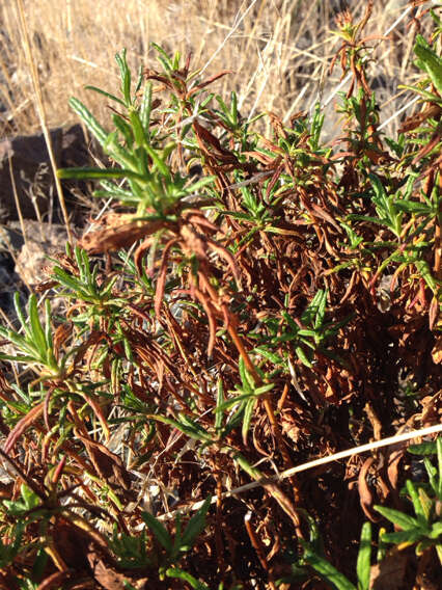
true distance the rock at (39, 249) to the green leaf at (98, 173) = 0.522 metres
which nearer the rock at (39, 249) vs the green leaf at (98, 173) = the green leaf
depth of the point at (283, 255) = 0.514 metres
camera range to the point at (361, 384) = 0.527 metres
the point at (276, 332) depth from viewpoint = 0.479 metres
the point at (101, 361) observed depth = 0.472 metres
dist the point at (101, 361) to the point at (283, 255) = 0.126 metres
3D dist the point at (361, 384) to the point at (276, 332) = 0.081 metres
